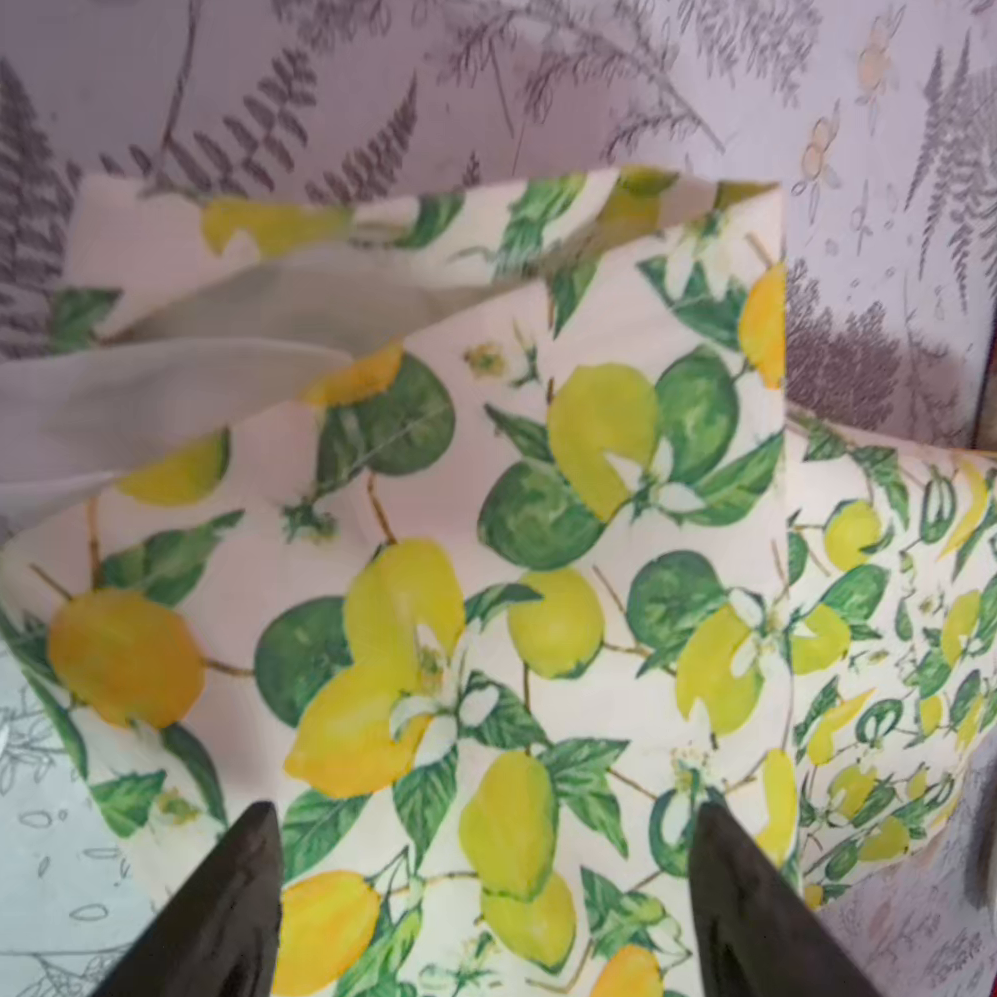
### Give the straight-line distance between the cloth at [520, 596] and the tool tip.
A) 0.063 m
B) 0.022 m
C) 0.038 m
C) 0.038 m

